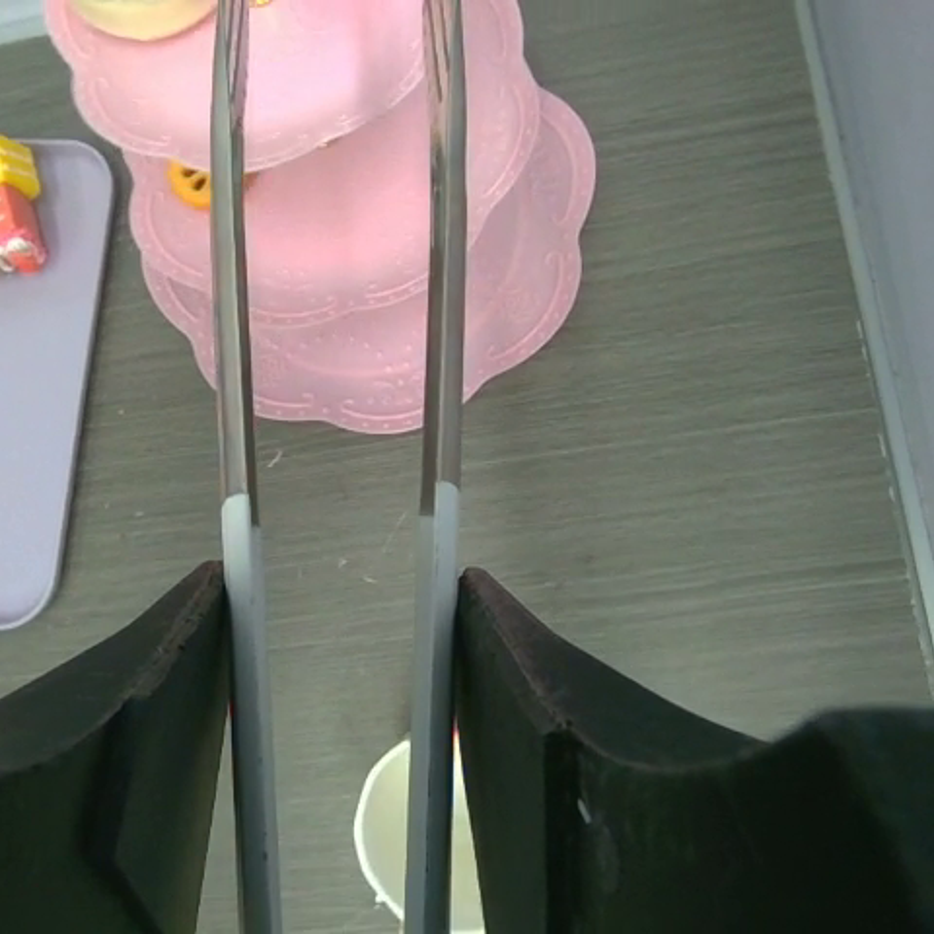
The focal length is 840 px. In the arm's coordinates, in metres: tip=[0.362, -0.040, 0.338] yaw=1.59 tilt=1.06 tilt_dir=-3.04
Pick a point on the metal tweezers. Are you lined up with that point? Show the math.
Metal tweezers: at (431, 724)
Going straight down, the gripper lands at: (438, 614)
Gap right in the picture ~ 0.017 m
Gap up in the picture ~ -0.023 m
Picture right, in the arm's axes = (cos(yaw), sin(yaw)) = (cos(1.59), sin(1.59)) = (-0.019, 1.000)
Picture up, in the arm's axes = (-sin(yaw), cos(yaw)) = (-1.000, -0.019)
Move = gap right * picture right + gap up * picture up = 0.017 * (-0.019, 1.000) + (-0.023) * (-1.000, -0.019) = (0.023, 0.017) m
Goal = tip + move = (0.362, -0.040) + (0.023, 0.017) = (0.385, -0.023) m
Distance to move = sqrt(0.023**2 + 0.017**2) = 0.029 m
Lined up (within 0.02 m)? 0.029 >= 0.02, so no
